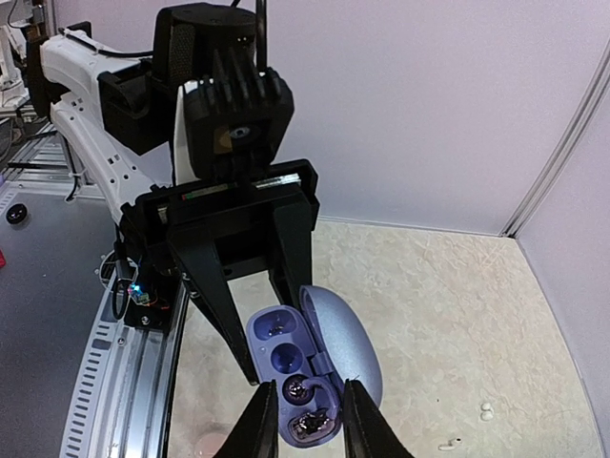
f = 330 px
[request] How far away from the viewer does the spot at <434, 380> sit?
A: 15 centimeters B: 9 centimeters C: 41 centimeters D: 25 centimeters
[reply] C
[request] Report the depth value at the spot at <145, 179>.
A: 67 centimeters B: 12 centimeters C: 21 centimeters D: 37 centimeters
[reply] D
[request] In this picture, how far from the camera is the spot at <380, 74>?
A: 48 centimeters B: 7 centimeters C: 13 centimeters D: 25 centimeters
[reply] A
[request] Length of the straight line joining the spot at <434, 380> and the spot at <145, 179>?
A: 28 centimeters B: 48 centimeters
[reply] B
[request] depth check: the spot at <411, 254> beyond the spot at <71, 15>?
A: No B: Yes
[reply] B
